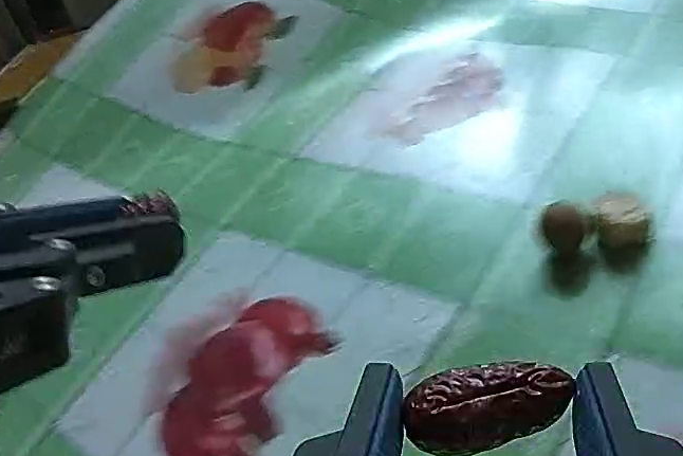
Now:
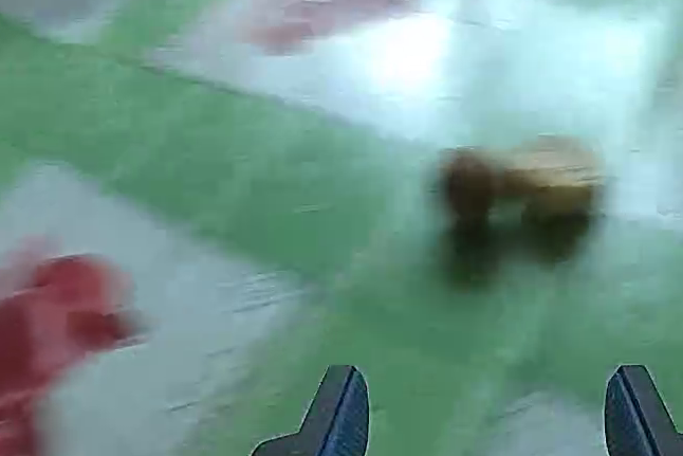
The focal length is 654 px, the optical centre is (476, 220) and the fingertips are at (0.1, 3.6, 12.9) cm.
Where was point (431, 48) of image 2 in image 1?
[521, 132]
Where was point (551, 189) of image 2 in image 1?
[617, 225]
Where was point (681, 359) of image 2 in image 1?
out of view
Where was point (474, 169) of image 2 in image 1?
[562, 217]
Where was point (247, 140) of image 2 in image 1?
[393, 209]
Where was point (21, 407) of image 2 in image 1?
[252, 402]
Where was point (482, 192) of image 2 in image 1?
[570, 232]
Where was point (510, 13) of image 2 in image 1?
[575, 100]
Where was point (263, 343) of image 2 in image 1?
[428, 343]
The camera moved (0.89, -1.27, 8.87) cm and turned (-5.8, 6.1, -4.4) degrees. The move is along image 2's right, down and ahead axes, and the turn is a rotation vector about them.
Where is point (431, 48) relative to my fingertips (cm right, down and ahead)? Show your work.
Match in image 1: (521, 132)
Lens distortion: small
With the camera's turn undone = (521, 132) rotated by (5.8, -6.1, 4.4) degrees = (461, 65)
Parallax in x = 461 − 431 = 30 px
Pixels from centre = 461 − 476 = -15 px
Depth = (focal length × move right − pixels from centre × move ahead) ÷ parallax = (654 × 0.89 − (-15) × 8.87) ÷ 30 = (582.06 − (-133.05)) ÷ 30 = 715.11 ÷ 30 = 23.8 cm
Right of the camera = (x − centre x) × depth ÷ focal length = (431 − 476) × 23.8 ÷ 654 = -1.6 cm
Down from the camera = (y − centre y) × depth ÷ focal length = (48 − 220) × 23.8 ÷ 654 = -6.3 cm
From the fingertips = (right, down, depth) − fingertips = (-1.6, -6.3, 23.8) − (0.1, 3.6, 12.9) = (-1.7, -9.9, 10.9) cm
If I closed now, would that point be between the fingertips? no
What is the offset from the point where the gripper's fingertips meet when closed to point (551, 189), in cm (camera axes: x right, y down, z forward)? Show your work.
Match in image 1: (617, 225)
Lens distortion: small
With the camera's turn undone = (617, 225) rotated by (5.8, -6.1, 4.4) degrees = (548, 167)
Parallax in y = 167 − 189 = -22 px
Pixels from centre = 167 − 220 = -53 px
Depth = (focal length × move down − pixels from centre × move ahead) ÷ parallax = (654 × (-1.27) − (-53) × 8.87) ÷ (-22) = (-830.58 − (-470.11)) ÷ (-22) = -360.47 ÷ (-22) = 16.4 cm
Right of the camera = (x − centre x) × depth ÷ focal length = (551 − 476) × 16.4 ÷ 654 = 1.9 cm
Down from the camera = (y − centre y) × depth ÷ focal length = (189 − 220) × 16.4 ÷ 654 = -0.8 cm
From the fingertips = (right, down, depth) − fingertips = (1.9, -0.8, 16.4) − (0.1, 3.6, 12.9) = (1.8, -4.4, 3.5) cm
If I closed now, would that point be between the fingertips? no
